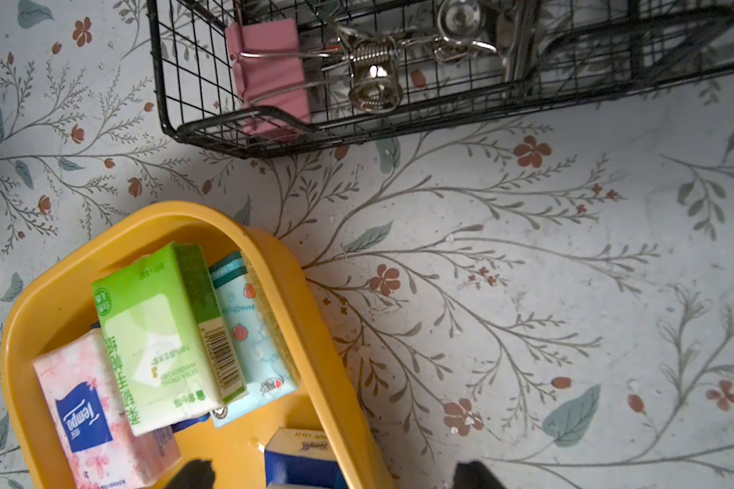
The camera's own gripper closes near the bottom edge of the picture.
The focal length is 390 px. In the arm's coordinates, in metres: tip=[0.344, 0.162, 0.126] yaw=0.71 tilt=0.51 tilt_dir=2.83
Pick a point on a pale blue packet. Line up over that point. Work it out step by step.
Pale blue packet: at (256, 336)
Where the gripper would land: (404, 351)
Error right in the picture ≈ -0.073 m
Error up in the picture ≈ 0.009 m
Picture right, in the arm's axes = (cos(yaw), sin(yaw)) = (cos(0.71), sin(0.71)) = (0.758, 0.652)
Picture up, in the arm's axes = (-sin(yaw), cos(yaw)) = (-0.652, 0.758)
Move = error right · picture right + error up · picture up = -0.073 · (0.758, 0.652) + 0.009 · (-0.652, 0.758) = (-0.061, -0.041) m
Goal = tip + move = (0.344, 0.162) + (-0.061, -0.041) = (0.283, 0.121) m
Distance to move = √((-0.061)² + (-0.041)²) = 0.073 m
Lined up to begin with (within 0.02 m)? 0.073 ≥ 0.02, so no
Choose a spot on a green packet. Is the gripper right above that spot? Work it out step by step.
Green packet: at (170, 350)
Where the gripper would land: (404, 351)
Error right in the picture ≈ -0.098 m
Error up in the picture ≈ 0.008 m
Picture right, in the arm's axes = (cos(yaw), sin(yaw)) = (cos(0.71), sin(0.71)) = (0.758, 0.652)
Picture up, in the arm's axes = (-sin(yaw), cos(yaw)) = (-0.652, 0.758)
Move = error right · picture right + error up · picture up = -0.098 · (0.758, 0.652) + 0.008 · (-0.652, 0.758) = (-0.080, -0.058) m
Goal = tip + move = (0.344, 0.162) + (-0.080, -0.058) = (0.264, 0.104) m
Distance to move = √((-0.080)² + (-0.058)²) = 0.099 m
Lined up (within 0.02 m)? 0.099 ≥ 0.02, so no
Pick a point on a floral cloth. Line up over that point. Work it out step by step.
Floral cloth: at (628, 271)
Where the gripper would land: (404, 351)
Error right in the picture ≈ 0.103 m
Error up in the picture ≈ 0.043 m
Picture right, in the arm's axes = (cos(yaw), sin(yaw)) = (cos(0.71), sin(0.71)) = (0.758, 0.652)
Picture up, in the arm's axes = (-sin(yaw), cos(yaw)) = (-0.652, 0.758)
Move = error right · picture right + error up · picture up = 0.103 · (0.758, 0.652) + 0.043 · (-0.652, 0.758) = (0.050, 0.100) m
Goal = tip + move = (0.344, 0.162) + (0.050, 0.100) = (0.394, 0.262) m
Distance to move = √(0.050² + 0.100²) = 0.112 m
Lined up to begin with (within 0.02 m)? 0.112 ≥ 0.02, so no
